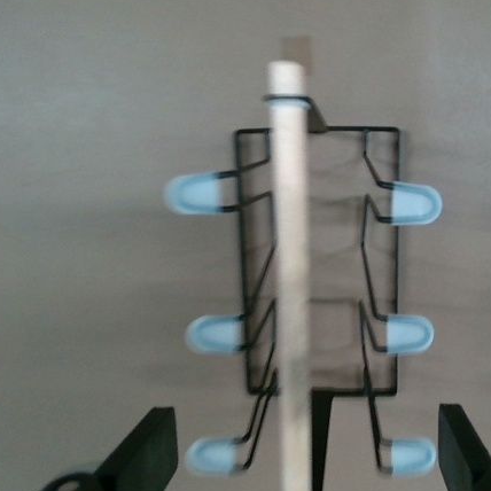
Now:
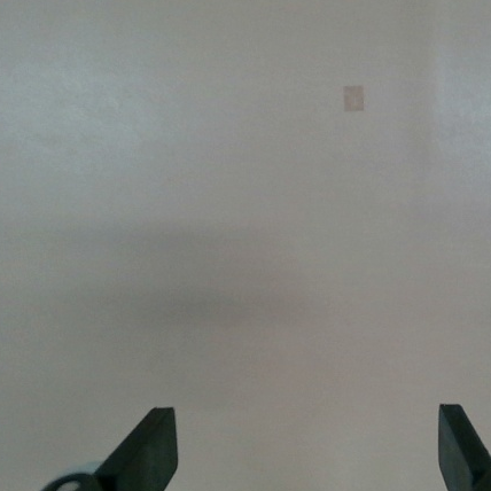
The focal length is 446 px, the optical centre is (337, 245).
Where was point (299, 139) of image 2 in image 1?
[216, 121]
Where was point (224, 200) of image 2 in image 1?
[107, 215]
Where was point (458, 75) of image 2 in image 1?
[460, 15]
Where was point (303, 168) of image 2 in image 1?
[223, 165]
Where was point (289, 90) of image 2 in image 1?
[197, 44]
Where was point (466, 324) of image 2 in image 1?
[474, 396]
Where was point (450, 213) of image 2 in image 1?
[449, 233]
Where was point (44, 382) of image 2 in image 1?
out of view
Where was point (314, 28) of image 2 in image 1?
out of view
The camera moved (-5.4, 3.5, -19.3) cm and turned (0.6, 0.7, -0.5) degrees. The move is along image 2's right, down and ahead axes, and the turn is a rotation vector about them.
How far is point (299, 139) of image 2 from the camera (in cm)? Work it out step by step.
Same point in image 1: (216, 121)
Lens distortion: small
Without the rotation = (216, 121) rotated by (-0.6, -0.7, 0.5) degrees = (212, 125)
Parallax in x = 212 - 299 = -87 px
Pixels from centre = 212 - 337 = -125 px
Depth = (focal length × move right - pixels from centre × move ahead) / parallax = (446 × (-5.4) - (-125) × (-19.3)) / (-87) = (-2408.4 - 2412.5) / (-87) = -4820.9 / (-87) = 55.4 cm
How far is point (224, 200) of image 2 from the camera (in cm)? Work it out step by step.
Same point in image 1: (107, 215)
Lens distortion: small
Without the rotation = (107, 215) rotated by (-0.6, -0.7, 0.5) degrees = (100, 217)
Parallax in x = 100 - 224 = -124 px
Pixels from centre = 100 - 337 = -237 px
Depth = (focal length × move right - pixels from centre × move ahead) / parallax = (446 × (-5.4) - (-237) × (-19.3)) / (-124) = (-2408.4 - 4574.1) / (-124) = -6982.5 / (-124) = 56.3 cm
